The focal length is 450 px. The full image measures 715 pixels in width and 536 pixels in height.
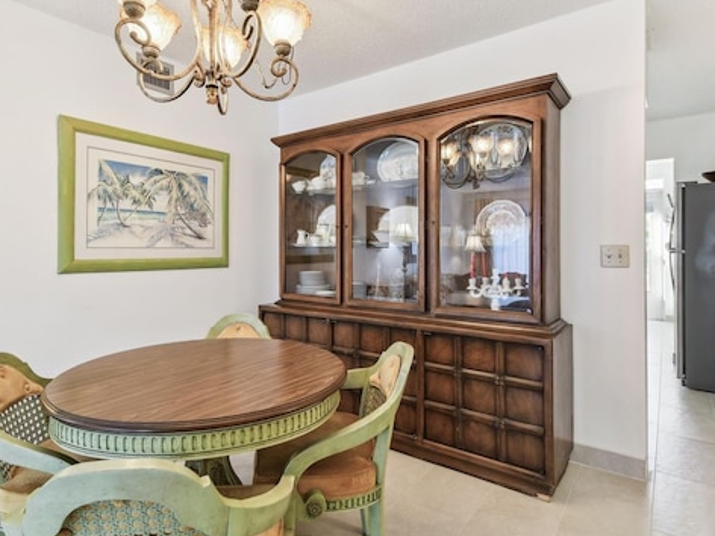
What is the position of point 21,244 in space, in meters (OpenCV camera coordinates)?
(-1.78, -0.12, 2.22)

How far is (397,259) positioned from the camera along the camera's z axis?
2990mm

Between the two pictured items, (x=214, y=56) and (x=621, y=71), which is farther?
(x=621, y=71)

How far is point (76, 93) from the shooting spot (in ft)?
7.95

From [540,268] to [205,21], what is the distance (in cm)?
224

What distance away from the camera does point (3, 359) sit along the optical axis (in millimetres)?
1584

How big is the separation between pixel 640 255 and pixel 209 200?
2.66 meters

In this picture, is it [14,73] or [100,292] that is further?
[100,292]

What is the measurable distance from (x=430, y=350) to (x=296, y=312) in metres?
1.01

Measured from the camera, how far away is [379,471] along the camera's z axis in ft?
5.32

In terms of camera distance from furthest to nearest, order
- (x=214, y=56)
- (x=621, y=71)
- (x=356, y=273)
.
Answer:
1. (x=356, y=273)
2. (x=621, y=71)
3. (x=214, y=56)

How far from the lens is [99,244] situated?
99.9 inches

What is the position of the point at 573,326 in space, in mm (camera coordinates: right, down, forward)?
(1197, 321, 2669)

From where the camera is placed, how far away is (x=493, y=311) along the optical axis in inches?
99.0

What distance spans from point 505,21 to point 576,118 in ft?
2.27

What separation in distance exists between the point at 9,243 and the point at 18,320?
410mm

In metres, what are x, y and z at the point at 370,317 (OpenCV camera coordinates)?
(0.07, 0.30, 2.81)

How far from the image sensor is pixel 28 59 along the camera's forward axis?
87.0 inches

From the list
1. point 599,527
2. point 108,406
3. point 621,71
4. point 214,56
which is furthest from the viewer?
point 621,71

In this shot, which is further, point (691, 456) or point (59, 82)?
point (691, 456)

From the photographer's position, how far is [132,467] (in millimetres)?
776

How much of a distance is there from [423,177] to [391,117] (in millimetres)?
438

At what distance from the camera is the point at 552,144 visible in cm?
246
